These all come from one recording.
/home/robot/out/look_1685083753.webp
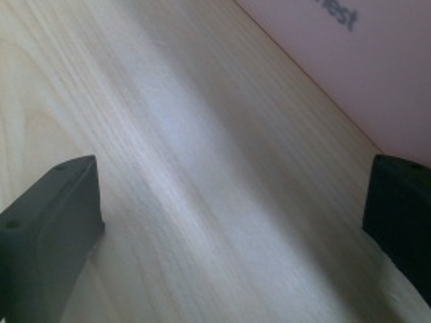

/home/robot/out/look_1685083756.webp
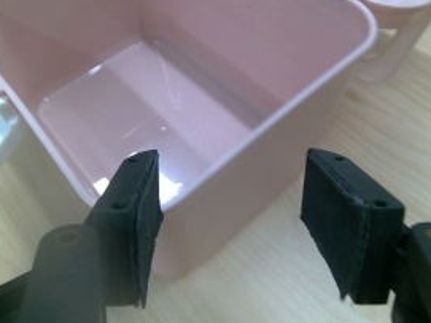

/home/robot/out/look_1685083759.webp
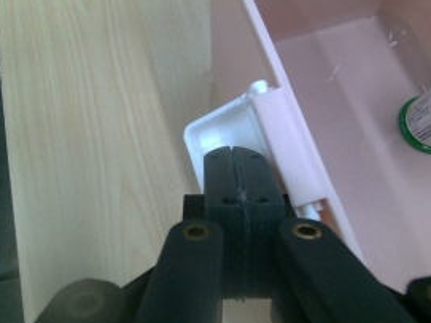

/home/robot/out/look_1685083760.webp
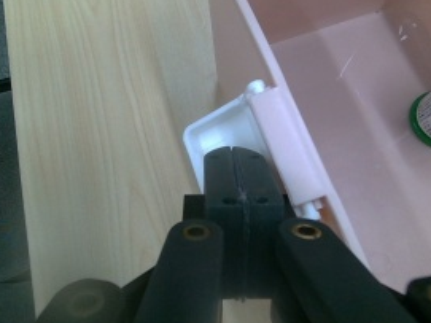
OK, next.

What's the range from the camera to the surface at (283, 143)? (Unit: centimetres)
8.3
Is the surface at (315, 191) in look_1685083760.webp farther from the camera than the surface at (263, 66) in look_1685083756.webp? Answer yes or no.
no
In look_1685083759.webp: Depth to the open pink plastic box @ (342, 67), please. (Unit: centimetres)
24.0
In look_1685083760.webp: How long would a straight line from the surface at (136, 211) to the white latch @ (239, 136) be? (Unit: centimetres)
13.1
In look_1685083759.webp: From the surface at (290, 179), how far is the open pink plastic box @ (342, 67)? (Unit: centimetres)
18.6
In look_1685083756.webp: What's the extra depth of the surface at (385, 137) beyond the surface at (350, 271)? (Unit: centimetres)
20.3
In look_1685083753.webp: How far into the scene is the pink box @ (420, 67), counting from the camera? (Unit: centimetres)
9.2
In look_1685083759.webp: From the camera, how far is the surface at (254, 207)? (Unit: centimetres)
8.0
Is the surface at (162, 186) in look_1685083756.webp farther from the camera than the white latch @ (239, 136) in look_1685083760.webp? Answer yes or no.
yes
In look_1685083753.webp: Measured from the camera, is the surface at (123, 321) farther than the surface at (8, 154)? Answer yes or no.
no
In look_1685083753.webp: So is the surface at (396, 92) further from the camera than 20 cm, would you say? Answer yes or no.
no
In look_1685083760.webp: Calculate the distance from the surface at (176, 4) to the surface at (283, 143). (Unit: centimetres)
21.6
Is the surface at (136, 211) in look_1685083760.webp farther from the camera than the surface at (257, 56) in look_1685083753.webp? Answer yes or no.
yes
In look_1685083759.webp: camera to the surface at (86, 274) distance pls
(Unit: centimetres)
20.4
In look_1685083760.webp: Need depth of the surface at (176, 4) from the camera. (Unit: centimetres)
25.9
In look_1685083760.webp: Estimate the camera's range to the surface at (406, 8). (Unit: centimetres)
24.3
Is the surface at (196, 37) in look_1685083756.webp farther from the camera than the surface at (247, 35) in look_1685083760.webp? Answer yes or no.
yes
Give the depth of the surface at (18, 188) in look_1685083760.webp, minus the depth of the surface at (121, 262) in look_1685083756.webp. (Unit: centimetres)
22.9
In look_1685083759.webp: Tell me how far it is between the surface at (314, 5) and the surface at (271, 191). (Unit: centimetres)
18.3
